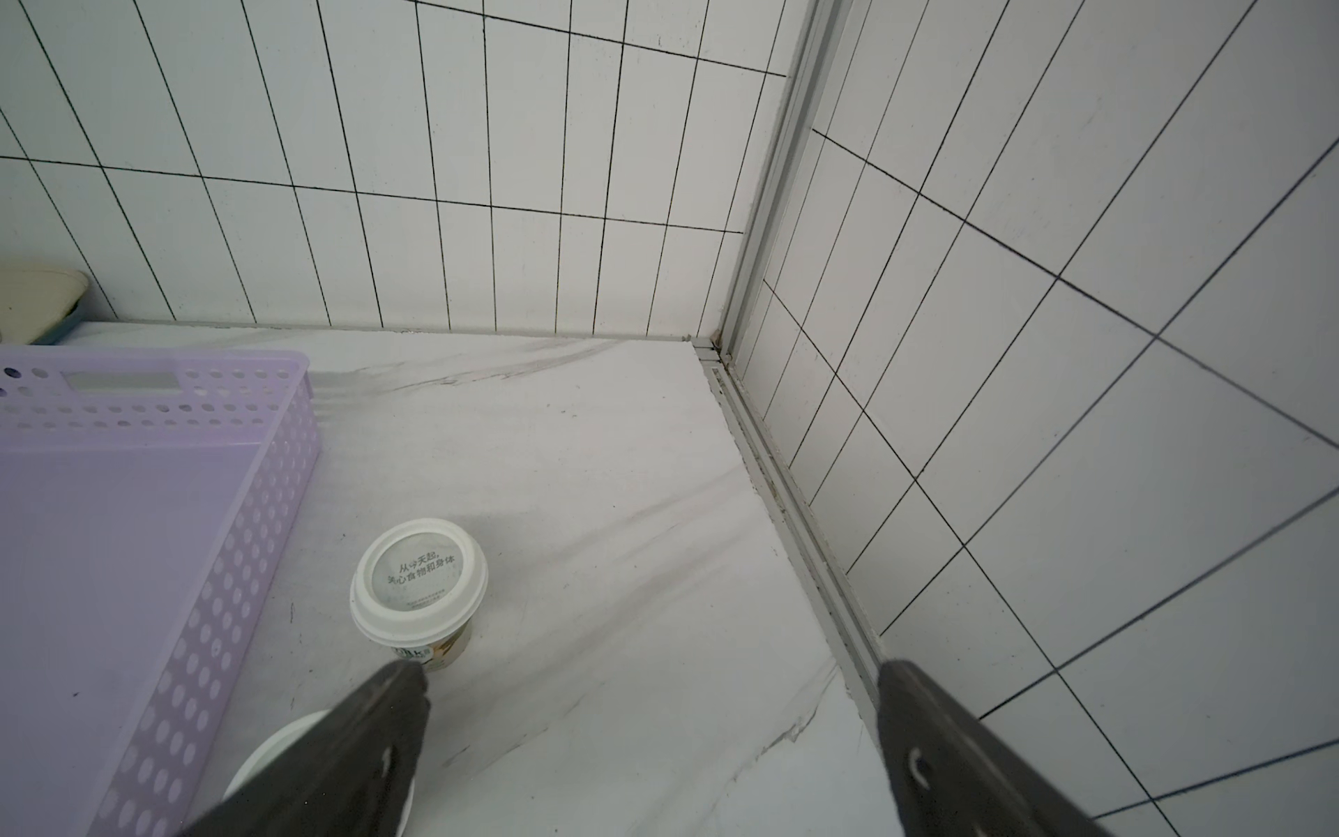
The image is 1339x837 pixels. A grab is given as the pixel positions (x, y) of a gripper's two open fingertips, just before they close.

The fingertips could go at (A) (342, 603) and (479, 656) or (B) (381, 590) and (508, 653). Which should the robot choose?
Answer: A

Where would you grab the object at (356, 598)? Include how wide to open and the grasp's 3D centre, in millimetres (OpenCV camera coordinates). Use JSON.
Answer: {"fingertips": [[341, 635], [500, 573]], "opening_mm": 90, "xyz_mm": [-137, 105, 287]}

